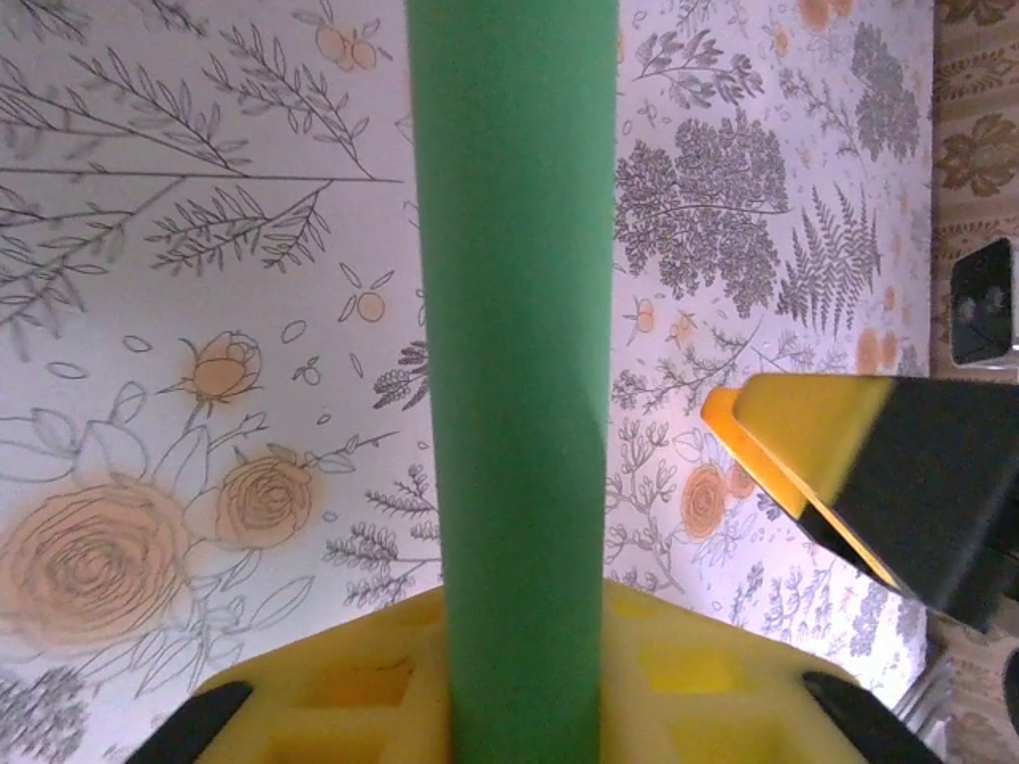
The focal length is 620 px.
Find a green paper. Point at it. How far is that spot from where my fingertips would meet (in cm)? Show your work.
Where the fingertips would meet: at (526, 609), depth ≈ 9.4 cm
Green paper: at (515, 78), depth ≈ 4.7 cm
Ahead = object depth - fingertip depth = 4.7 - 9.4 = -4.7 cm
Right of the fingertips ≈ -0.2 cm
Down from the fingertips ≈ -5.8 cm
Distance = √(ahead² + right² + down²) = √((-4.7)² + (-0.2)² + (-5.8)²) = 7.5 cm
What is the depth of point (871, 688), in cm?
48.8
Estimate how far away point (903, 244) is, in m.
0.481
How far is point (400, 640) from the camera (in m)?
0.073
